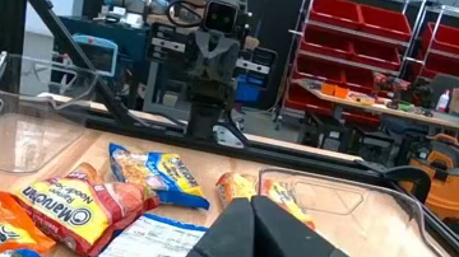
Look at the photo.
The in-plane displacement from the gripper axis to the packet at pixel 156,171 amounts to 0.079 metres left and 0.173 metres down.
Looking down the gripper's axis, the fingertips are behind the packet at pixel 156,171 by 0.402 metres.
